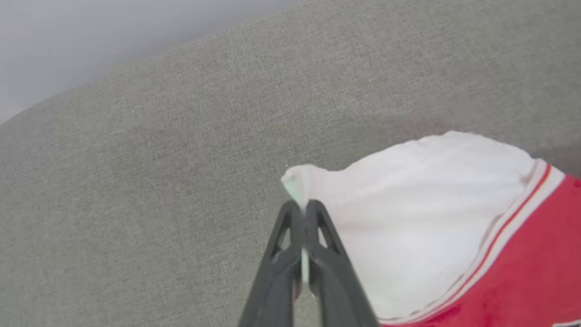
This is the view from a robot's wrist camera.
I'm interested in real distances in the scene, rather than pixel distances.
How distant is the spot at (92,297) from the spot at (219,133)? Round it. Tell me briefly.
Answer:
Just about 16 cm.
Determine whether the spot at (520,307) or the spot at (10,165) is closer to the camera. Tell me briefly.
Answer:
Going with the spot at (520,307).
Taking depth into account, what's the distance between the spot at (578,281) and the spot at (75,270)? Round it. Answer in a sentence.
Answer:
I get 36 cm.
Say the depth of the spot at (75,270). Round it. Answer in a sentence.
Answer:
It's about 24 cm away.
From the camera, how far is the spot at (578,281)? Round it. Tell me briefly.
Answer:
Around 18 cm.
